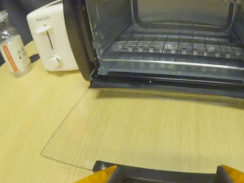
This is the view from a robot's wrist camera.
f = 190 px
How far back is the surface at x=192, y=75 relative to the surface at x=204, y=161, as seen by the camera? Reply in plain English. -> The surface at x=192, y=75 is 82 millimeters farther back.
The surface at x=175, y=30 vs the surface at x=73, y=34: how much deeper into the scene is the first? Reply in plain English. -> That's about 136 millimeters.
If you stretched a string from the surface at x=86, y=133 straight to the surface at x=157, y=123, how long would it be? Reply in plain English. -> That's roughly 105 millimeters.
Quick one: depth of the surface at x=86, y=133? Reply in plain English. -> It's roughly 263 millimeters from the lens.
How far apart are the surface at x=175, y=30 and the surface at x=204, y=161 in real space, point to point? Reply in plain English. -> Somewhere around 344 millimeters.
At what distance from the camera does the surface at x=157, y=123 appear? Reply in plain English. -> Depth: 259 millimeters.
